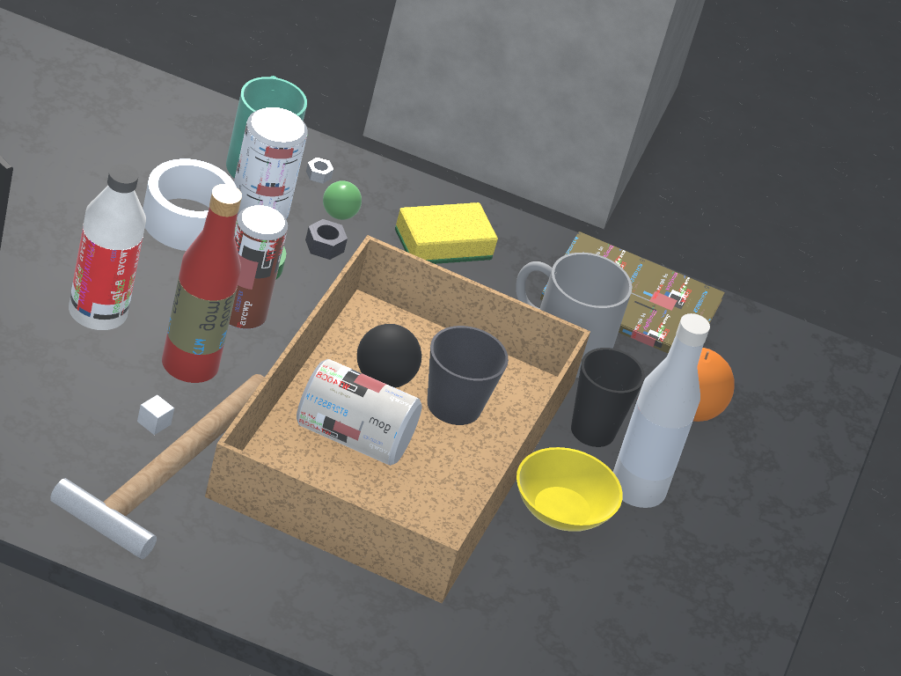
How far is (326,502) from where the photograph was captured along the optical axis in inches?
128.44

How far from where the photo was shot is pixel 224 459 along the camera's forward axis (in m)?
3.281

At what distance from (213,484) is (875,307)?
1.769 m

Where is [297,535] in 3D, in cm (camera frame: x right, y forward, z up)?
(-15.1, 330.4, -19.5)

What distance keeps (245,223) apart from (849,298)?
5.322 feet

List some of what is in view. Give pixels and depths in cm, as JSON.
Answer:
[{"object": "can", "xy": [257, 263], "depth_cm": 345.0}]

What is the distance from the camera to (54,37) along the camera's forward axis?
3815 mm

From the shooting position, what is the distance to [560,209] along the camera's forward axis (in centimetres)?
484.9

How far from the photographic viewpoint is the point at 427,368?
11.574ft

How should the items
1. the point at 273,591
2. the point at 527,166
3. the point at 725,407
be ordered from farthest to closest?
the point at 527,166
the point at 725,407
the point at 273,591

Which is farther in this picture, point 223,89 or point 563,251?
point 223,89

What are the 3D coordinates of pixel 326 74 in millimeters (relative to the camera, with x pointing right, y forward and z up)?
(-184, 4983, 393)

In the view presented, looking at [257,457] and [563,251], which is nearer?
[257,457]

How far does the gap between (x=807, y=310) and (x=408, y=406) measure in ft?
5.085

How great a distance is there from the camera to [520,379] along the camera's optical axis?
3545 mm

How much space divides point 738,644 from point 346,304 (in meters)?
0.580

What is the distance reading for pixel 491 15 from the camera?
15.376ft

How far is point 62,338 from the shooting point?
3448mm
